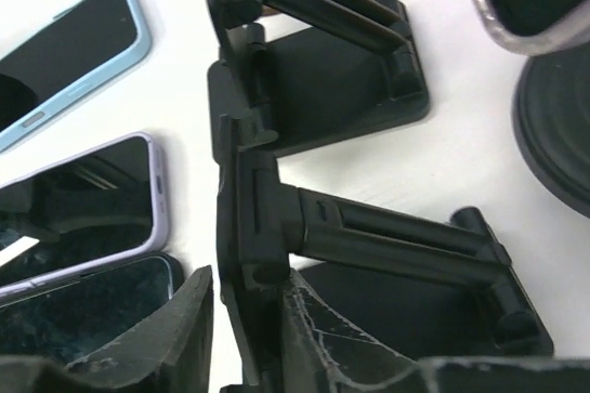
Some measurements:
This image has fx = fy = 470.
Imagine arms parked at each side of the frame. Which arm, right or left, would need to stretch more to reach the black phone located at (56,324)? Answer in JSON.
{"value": "right"}
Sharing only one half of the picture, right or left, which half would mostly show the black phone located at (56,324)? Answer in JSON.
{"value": "left"}
